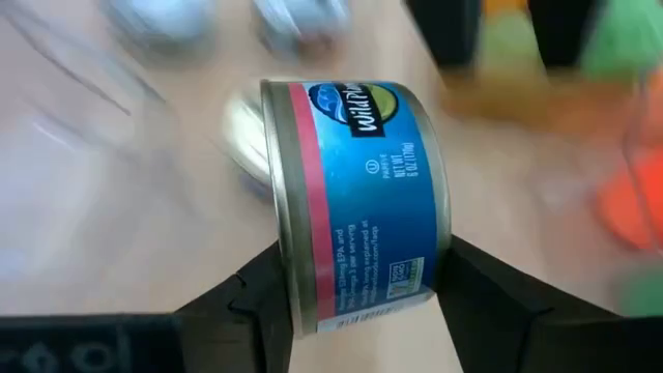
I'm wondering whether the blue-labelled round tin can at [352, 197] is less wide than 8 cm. yes
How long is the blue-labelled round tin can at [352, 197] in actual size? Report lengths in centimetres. 6.4 cm
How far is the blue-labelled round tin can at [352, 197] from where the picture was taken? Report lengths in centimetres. 7.4 cm
